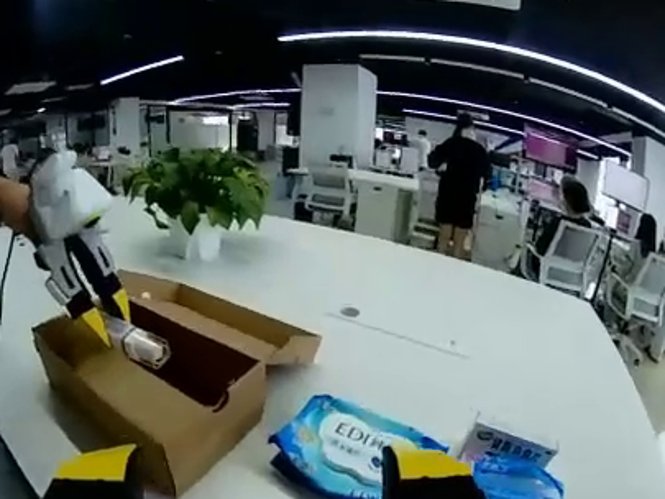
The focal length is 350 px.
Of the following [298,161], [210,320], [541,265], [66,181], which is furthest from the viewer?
[298,161]

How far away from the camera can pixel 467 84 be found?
5477mm

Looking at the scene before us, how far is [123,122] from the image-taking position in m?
5.241

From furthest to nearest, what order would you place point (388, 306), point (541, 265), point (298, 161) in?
1. point (298, 161)
2. point (541, 265)
3. point (388, 306)

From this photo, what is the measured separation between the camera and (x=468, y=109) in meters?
5.908

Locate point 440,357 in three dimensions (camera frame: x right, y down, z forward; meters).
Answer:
(0.195, 0.178, 0.563)

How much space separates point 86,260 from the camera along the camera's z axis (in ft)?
1.013

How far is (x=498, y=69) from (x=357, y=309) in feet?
17.147

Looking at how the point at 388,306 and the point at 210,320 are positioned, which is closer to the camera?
the point at 210,320

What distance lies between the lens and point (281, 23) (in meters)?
3.792

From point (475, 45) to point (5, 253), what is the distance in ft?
15.208

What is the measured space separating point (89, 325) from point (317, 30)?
4.657 m

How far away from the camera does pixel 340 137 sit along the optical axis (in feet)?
18.252

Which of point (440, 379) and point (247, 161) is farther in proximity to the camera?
point (247, 161)

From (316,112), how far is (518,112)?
3.779m

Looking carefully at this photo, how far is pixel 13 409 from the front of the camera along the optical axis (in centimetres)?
27.4

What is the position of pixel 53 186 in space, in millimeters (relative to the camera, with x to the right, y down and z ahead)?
(-236, -66, 226)

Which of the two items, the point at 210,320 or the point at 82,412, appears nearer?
the point at 82,412

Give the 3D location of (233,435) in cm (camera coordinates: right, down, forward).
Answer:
(-10.0, 19.8, 31.9)

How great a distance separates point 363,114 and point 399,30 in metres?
2.087

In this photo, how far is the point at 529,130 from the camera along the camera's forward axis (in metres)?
2.753

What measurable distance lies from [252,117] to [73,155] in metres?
6.182

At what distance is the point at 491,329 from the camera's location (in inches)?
26.79
